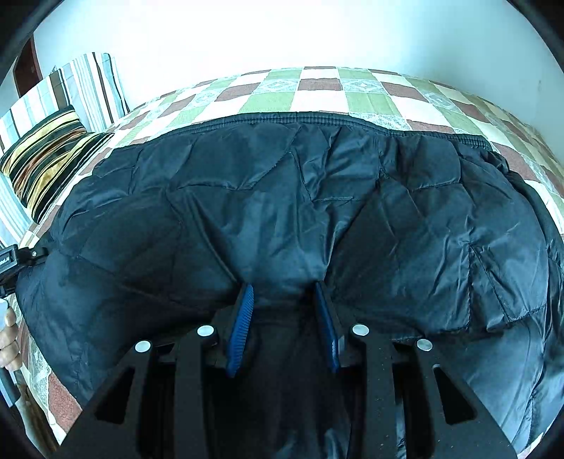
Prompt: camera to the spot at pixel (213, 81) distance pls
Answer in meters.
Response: 0.570 m

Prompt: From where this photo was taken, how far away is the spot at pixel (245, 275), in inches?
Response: 5.1 in

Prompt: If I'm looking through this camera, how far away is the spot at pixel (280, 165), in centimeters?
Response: 17.0 cm

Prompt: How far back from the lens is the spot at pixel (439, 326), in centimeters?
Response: 10.1 cm

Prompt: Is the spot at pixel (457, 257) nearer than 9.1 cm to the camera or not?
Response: no

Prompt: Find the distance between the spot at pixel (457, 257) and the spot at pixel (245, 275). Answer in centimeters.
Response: 14.5 cm

